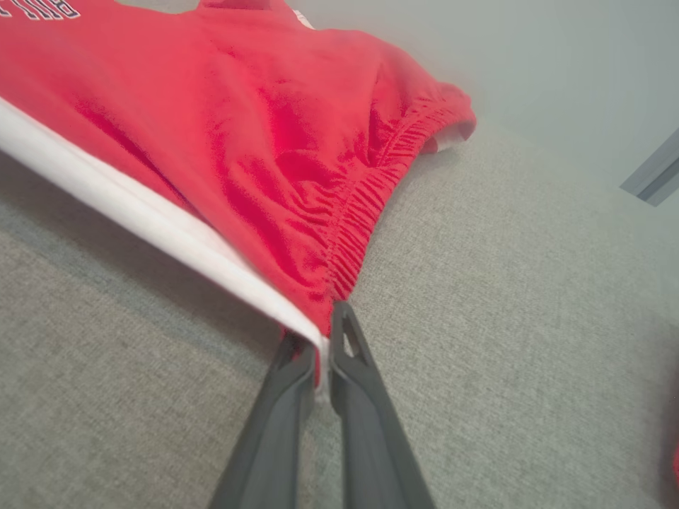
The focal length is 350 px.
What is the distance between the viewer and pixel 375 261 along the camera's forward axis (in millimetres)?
154

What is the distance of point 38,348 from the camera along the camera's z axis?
0.102 metres

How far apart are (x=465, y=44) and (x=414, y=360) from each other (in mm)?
582

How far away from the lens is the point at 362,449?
59mm

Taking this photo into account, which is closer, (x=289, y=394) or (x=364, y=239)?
(x=289, y=394)

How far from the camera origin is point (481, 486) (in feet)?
0.346

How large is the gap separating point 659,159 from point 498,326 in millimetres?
571

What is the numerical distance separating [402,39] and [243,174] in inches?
22.45

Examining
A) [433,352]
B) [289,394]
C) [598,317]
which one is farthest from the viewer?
[598,317]

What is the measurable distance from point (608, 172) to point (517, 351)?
0.570 meters

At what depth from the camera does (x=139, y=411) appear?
0.321 feet

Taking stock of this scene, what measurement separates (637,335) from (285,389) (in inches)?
6.98

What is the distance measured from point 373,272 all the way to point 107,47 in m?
0.168

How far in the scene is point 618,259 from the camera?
8.01 inches

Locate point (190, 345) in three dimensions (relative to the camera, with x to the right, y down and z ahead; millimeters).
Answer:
(-51, 31, 113)

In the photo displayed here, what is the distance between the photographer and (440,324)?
0.141 m

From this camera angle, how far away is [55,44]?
15.3cm

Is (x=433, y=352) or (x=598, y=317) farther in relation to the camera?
(x=598, y=317)

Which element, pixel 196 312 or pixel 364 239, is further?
pixel 364 239

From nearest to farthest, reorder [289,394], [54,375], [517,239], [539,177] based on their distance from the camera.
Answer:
1. [289,394]
2. [54,375]
3. [517,239]
4. [539,177]

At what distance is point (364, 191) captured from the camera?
0.512 feet

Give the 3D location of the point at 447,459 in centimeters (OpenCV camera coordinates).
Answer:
(3.4, 6.5, 10.8)

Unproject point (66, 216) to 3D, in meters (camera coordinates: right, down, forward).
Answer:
(-0.110, -0.016, 0.134)
